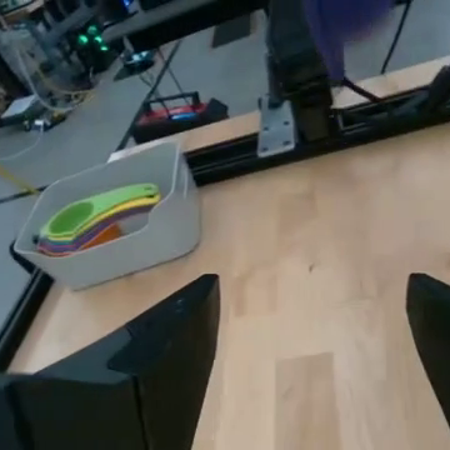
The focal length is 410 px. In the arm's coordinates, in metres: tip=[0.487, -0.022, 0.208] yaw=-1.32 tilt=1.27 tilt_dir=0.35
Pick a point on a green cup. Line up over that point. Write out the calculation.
Green cup: at (99, 209)
Spot straight below the gripper: below the image
Gap right in the image ≈ -0.263 m
Gap up in the image ≈ 0.305 m
Image right, in the arm's axes = (cos(yaw), sin(yaw)) = (cos(-1.32), sin(-1.32)) = (0.248, -0.969)
Image up, in the arm's axes = (-sin(yaw), cos(yaw)) = (0.969, 0.248)
Move = gap right × image right + gap up × image up = -0.263 × (0.248, -0.969) + 0.305 × (0.969, 0.248) = (0.230, 0.330) m
Goal = tip + move = (0.487, -0.022) + (0.230, 0.330) = (0.717, 0.308) m
Distance to move = √(0.230² + 0.330²) = 0.402 m
Lined up before the move (within 0.02 m)? 0.402 ≥ 0.02, so no
